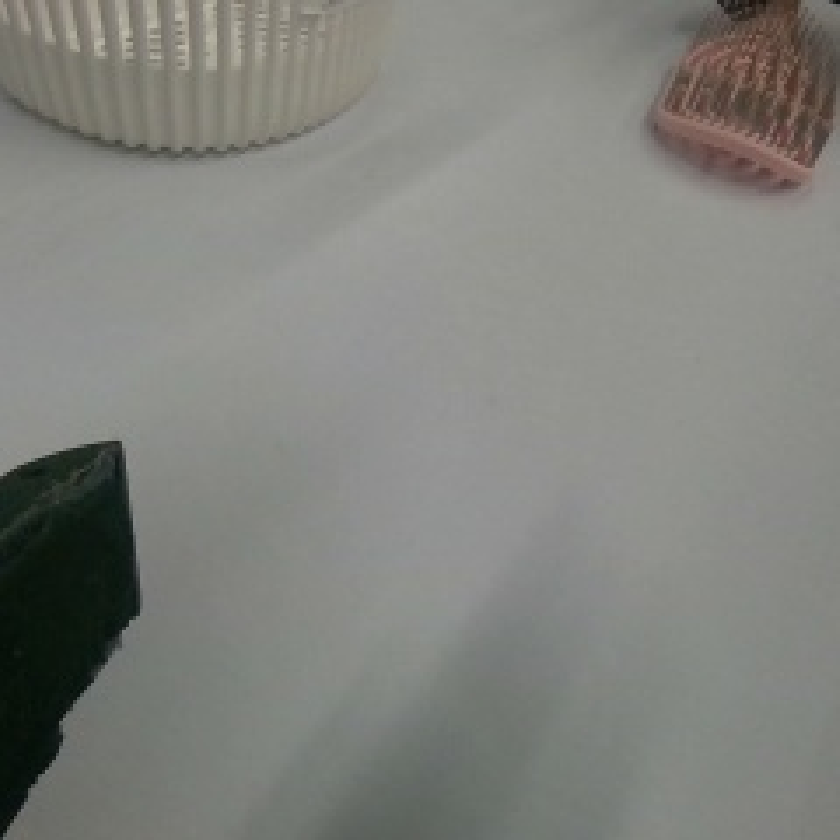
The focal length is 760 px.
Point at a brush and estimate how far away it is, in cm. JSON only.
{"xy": [743, 89], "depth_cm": 32.5}
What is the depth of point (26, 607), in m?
0.07
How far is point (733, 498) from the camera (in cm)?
20.5
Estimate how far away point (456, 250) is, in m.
0.25
